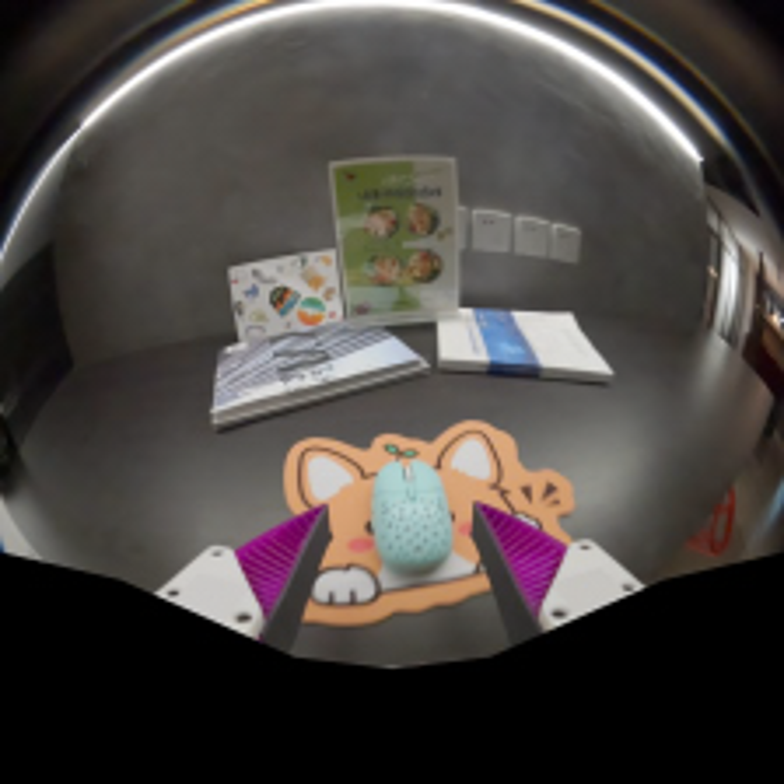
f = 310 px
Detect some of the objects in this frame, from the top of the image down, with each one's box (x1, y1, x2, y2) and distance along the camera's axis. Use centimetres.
white wall socket: [472, 210, 511, 252]; 55.4 cm
white wall socket: [514, 217, 550, 259]; 56.2 cm
white wall socket: [550, 224, 581, 262]; 57.4 cm
white patterned card: [228, 248, 343, 343]; 54.1 cm
white and blue book: [438, 308, 612, 382]; 47.2 cm
striped gray book: [210, 322, 430, 430]; 42.7 cm
orange corgi mouse pad: [284, 420, 574, 626]; 28.8 cm
teal computer mouse: [371, 462, 452, 574]; 19.9 cm

